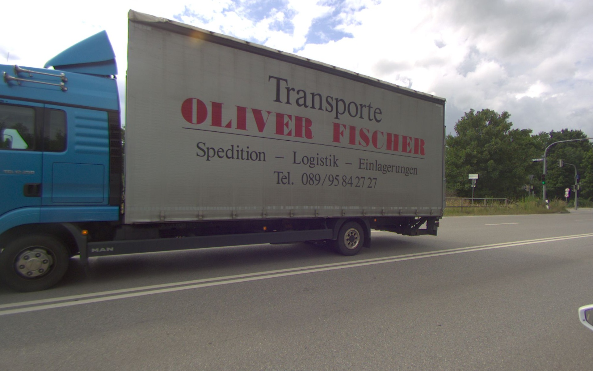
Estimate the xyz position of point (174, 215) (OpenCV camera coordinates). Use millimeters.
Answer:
(-2025, 434, 4943)

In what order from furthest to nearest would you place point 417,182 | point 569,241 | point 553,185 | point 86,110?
1. point 553,185
2. point 569,241
3. point 417,182
4. point 86,110

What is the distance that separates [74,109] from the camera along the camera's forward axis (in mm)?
4388

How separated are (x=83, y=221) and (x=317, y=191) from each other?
4.00 m

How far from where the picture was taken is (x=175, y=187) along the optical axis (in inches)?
197

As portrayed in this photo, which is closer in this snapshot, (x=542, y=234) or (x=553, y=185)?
(x=542, y=234)

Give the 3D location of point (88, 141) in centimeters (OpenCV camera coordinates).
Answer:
(-305, -65, 440)

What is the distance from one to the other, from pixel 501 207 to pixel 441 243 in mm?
18725

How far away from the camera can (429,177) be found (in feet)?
26.5

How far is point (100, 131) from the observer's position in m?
4.50

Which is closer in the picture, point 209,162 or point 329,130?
point 209,162

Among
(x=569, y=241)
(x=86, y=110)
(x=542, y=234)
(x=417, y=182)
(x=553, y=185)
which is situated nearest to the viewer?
(x=86, y=110)

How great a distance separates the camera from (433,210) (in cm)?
818

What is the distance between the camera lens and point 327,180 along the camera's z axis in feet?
20.8

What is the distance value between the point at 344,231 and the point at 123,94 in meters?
4.71

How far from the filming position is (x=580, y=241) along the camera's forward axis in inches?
373

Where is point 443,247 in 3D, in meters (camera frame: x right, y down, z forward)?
(3.75, 1.48, 7.87)

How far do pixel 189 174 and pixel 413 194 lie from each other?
549 cm

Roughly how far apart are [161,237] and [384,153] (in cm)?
511

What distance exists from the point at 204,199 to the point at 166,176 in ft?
2.58

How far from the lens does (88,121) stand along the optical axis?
4.38 meters

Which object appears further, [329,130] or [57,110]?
[329,130]

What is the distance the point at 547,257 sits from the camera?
6.85 m
